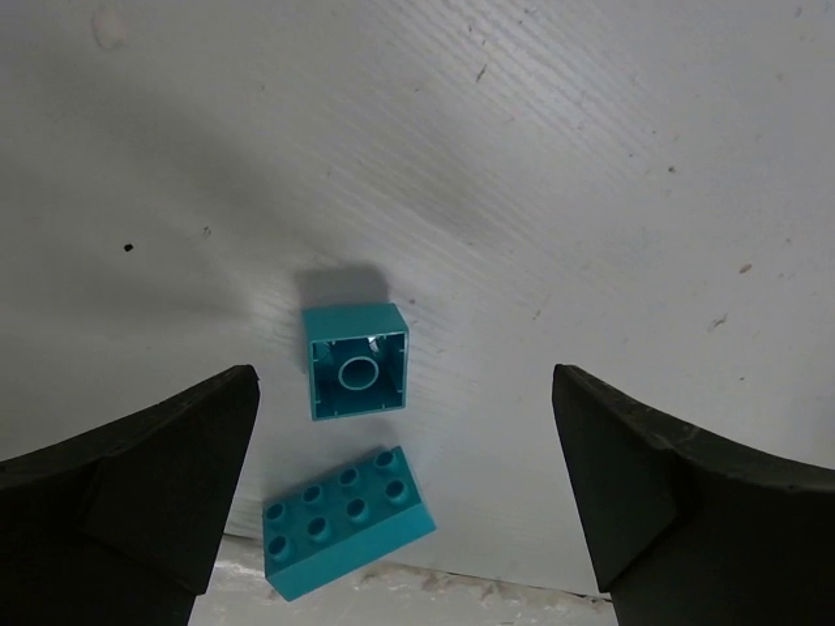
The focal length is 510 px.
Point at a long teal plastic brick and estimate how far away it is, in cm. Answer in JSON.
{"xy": [349, 521], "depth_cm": 18.9}
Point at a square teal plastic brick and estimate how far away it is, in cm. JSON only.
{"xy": [355, 361], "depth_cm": 17.0}
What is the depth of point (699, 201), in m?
0.20
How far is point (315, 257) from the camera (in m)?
0.16
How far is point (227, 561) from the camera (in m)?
0.22
